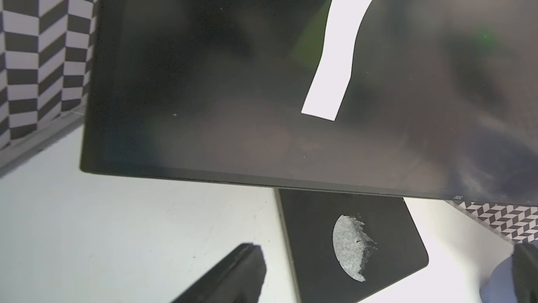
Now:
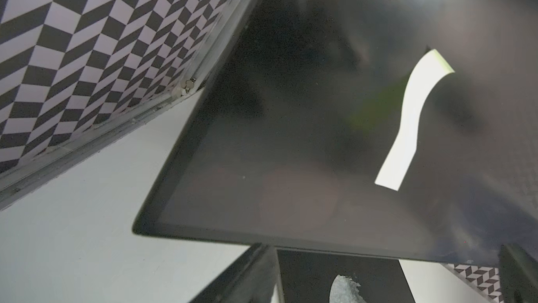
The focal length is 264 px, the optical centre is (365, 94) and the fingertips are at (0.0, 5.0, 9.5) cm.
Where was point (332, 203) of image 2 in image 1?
[286, 141]
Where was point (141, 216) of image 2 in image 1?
[84, 155]
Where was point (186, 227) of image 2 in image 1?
[135, 164]
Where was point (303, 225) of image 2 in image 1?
[261, 163]
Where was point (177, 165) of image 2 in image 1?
[97, 104]
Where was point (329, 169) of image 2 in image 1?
[272, 106]
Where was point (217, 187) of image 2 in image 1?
[152, 127]
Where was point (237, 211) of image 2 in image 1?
[184, 149]
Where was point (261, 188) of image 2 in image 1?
[202, 127]
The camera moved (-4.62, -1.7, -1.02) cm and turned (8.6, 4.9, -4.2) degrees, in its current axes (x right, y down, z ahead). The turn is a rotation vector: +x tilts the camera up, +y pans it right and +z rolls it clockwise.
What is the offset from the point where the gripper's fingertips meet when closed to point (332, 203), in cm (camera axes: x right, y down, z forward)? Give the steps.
In image 1: (286, 141)
Lens distortion: small
Corrected for the turn = (286, 141) rotated by (-8.6, -4.9, 4.2) degrees = (252, 178)
Shift in x = 252 - 332 = -80 px
Pixels from centre = 252 - 365 = -113 px
Depth = (focal length * move right - pixels from centre * move ahead) / shift = (264 * (-4.62) - (-113) * (-1.02)) / (-80) = (-1219.68 - 115.26) / (-80) = -1334.94 / (-80) = 16.7 cm
Right of the camera ~ -2.1 cm
Down from the camera ~ 6.5 cm
Offset = (right, down, depth) - fingertips = (-2.1, 6.5, 16.7) - (0.0, 5.0, 9.5) = (-2.1, 1.5, 7.2) cm
Would closing now pinch that exact spot? no
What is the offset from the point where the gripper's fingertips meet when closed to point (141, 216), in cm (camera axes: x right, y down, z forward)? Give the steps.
In image 1: (84, 155)
Lens distortion: small
Corrected for the turn = (84, 155) rotated by (-8.6, -4.9, 4.2) degrees = (10, 182)
Shift in x = 10 - 141 = -131 px
Pixels from centre = 10 - 365 = -355 px
Depth = (focal length * move right - pixels from centre * move ahead) / shift = (264 * (-4.62) - (-355) * (-1.02)) / (-131) = (-1219.68 - 362.1) / (-131) = -1581.78 / (-131) = 12.1 cm
Right of the camera ~ -10.3 cm
Down from the camera ~ 5.3 cm
Offset = (right, down, depth) - fingertips = (-10.3, 5.3, 12.1) - (0.0, 5.0, 9.5) = (-10.3, 0.3, 2.6) cm
Would closing now pinch that exact spot? no
